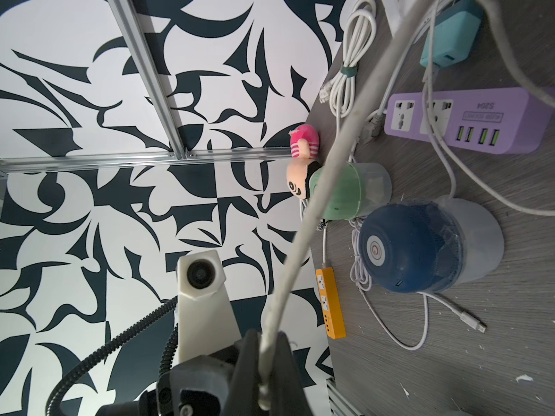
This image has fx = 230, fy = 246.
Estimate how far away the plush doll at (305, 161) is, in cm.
58.8
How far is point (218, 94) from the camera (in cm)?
61.7
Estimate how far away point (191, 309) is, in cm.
17.4
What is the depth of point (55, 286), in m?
0.690
